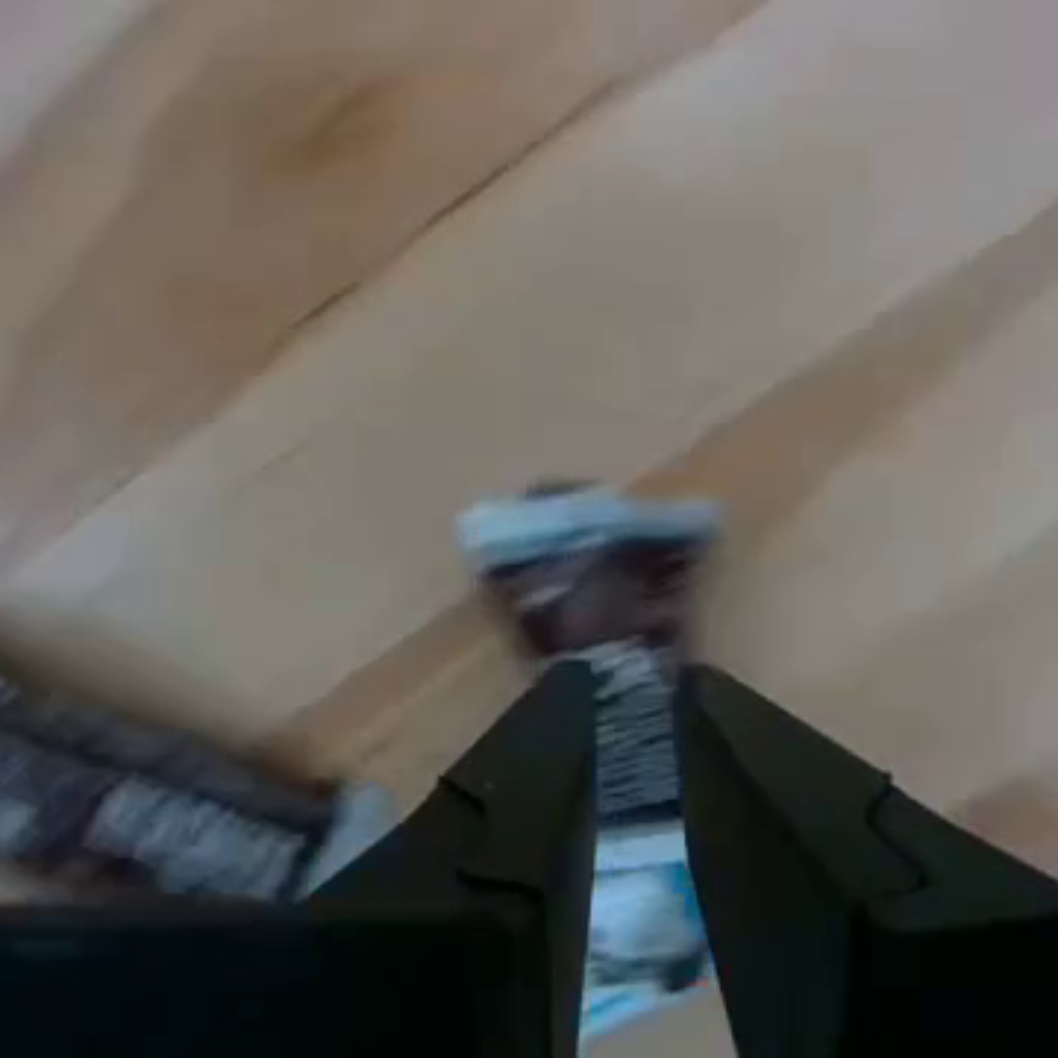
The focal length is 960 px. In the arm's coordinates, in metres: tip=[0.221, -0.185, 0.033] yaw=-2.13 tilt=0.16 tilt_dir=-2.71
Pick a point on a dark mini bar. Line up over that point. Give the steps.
Dark mini bar: pixel (592, 601)
Spot straight below the gripper: (600, 596)
Offset right in the image ≈ -0.001 m
Offset up in the image ≈ -0.001 m
Image right, in the arm's axes = (cos(yaw), sin(yaw)) = (cos(-2.13), sin(-2.13)) = (-0.531, -0.848)
Image up, in the arm's axes = (-sin(yaw), cos(yaw)) = (0.848, -0.531)
Move = offset right · image right + offset up · image up = -0.001 · (-0.531, -0.848) + (-0.001) · (0.848, -0.531) = (0.000, 0.001) m
New position = tip + move = (0.221, -0.185) + (0.000, 0.001) = (0.221, -0.184) m
Distance to move = √(0.000² + 0.001²) = 0.001 m
Already lined up (within 0.02 m)? 0.001 < 0.02, so yes
